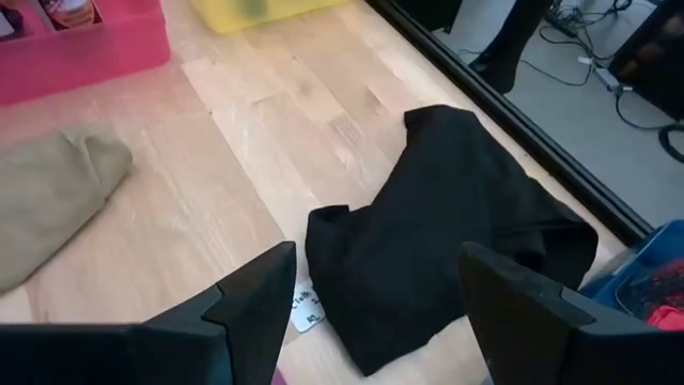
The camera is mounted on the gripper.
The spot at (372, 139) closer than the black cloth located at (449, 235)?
nope
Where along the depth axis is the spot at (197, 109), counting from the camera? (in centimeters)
around 38.9 cm
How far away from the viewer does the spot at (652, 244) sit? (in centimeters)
around 31.3 cm
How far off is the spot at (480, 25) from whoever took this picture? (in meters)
around 2.138 m
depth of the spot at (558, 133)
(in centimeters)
around 171.2 cm
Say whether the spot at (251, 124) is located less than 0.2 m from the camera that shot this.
nope
